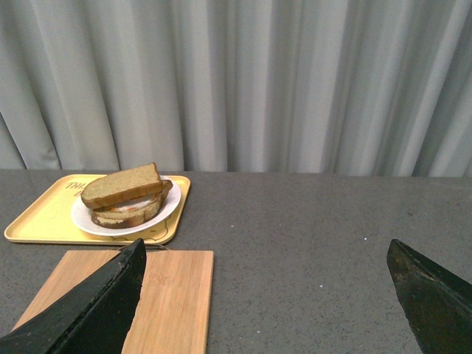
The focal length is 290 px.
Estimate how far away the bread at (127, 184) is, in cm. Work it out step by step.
True span ≈ 13.7 cm
Edges: (81, 197), (159, 176)
Apparent span = √((159 - 81)² + (197 - 176)²) = 81 px
Distance from the camera = focal length · true span / apparent span = 290 · 13.7 / 81 = 49.0 cm
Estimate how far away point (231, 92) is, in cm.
68.1
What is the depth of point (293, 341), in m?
0.361
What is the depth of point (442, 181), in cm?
69.7
